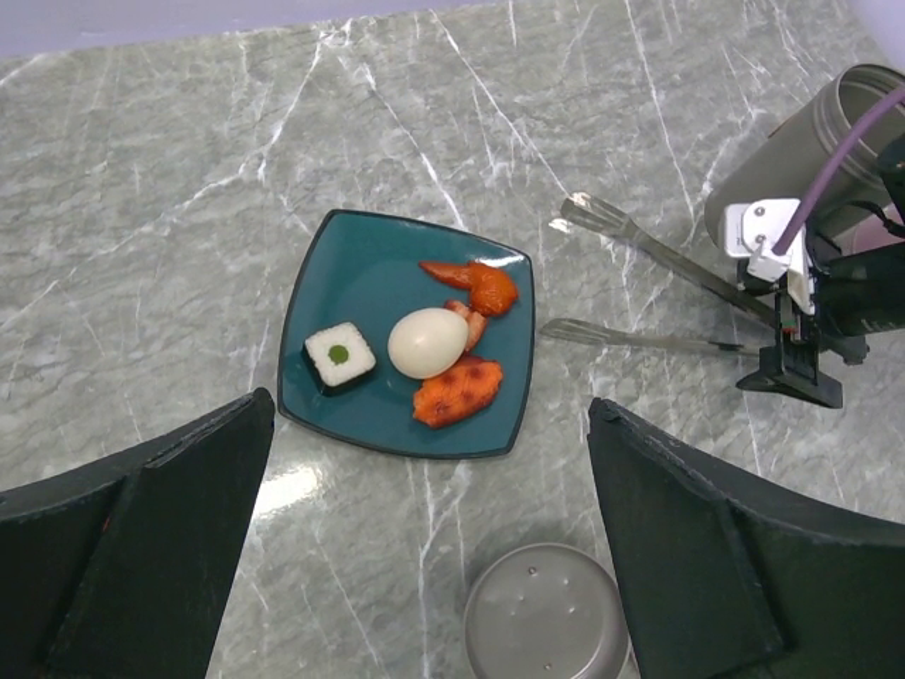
whats the distance gripper tips -> the round grey lunch box bowl at (545, 618)
In centimeters, please. Reply in plain English. Answer: About 29.6 centimetres.
For the next grasp on the teal plate at (362, 276), shift left or shift right? Reply in plain English. Answer: That's left.
fingertips to the teal plate at (362, 276), forward component along the gripper's pointing direction only? In centimeters, please. Reply in plain English. Answer: About 23.2 centimetres.
Measured only along the gripper's pointing direction, how far away from the fingertips is the food at (450, 396)? In centimeters, please. Reply in plain English. Answer: Around 14.2 centimetres to go.
